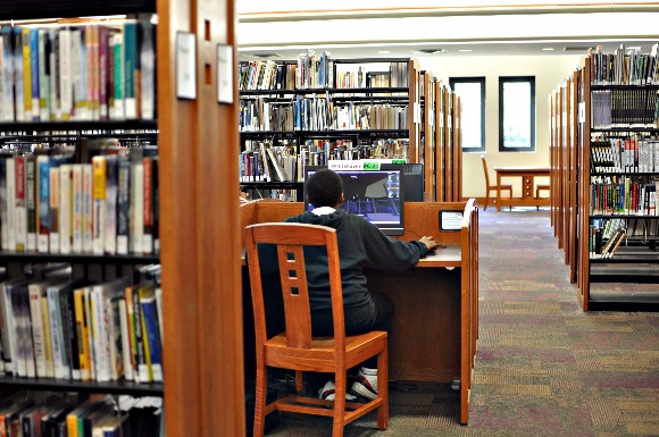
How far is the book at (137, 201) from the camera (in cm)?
243.4
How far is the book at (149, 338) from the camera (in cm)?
245.1
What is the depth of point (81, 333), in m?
2.496
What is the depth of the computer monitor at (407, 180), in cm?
494.1
